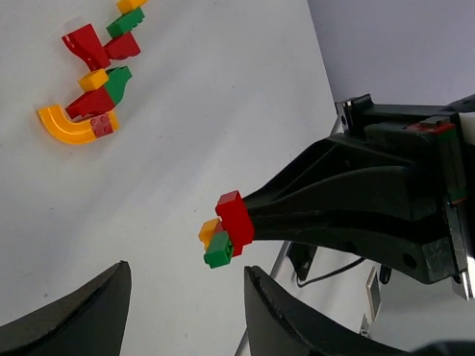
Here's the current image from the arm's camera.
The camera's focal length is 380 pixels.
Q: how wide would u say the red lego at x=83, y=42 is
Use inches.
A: 0.8 inches
